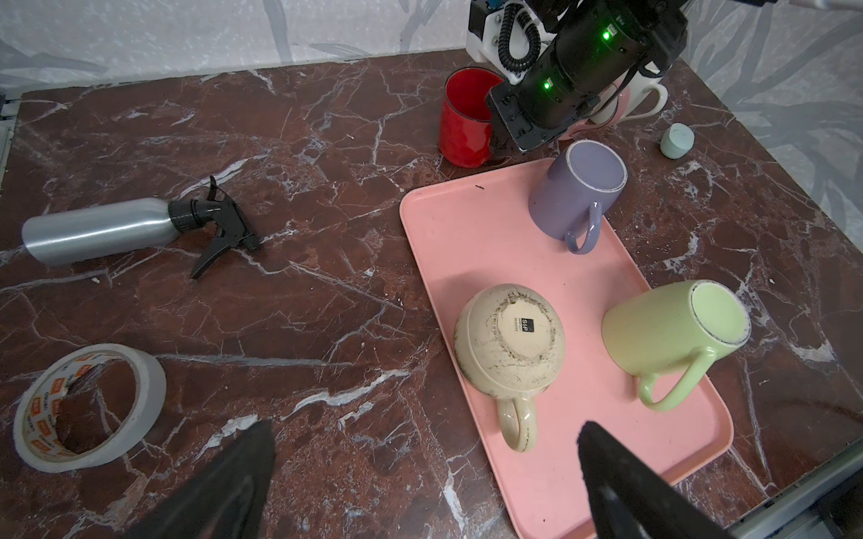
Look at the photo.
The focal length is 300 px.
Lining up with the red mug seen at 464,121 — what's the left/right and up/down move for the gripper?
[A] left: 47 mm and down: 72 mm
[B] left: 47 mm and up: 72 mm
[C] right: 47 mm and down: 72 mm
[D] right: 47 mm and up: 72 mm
D
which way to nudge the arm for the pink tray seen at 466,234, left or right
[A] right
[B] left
A
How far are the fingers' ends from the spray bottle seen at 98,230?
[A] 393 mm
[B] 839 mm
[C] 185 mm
A
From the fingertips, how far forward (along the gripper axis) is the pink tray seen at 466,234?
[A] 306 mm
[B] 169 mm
A
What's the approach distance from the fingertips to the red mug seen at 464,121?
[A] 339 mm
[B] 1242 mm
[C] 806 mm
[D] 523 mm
A
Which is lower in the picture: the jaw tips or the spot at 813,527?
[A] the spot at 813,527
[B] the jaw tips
A
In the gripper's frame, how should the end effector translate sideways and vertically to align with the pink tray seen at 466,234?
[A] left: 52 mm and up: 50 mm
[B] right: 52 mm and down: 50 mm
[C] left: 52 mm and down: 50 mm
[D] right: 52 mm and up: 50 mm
B
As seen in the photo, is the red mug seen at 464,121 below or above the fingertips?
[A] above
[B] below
A
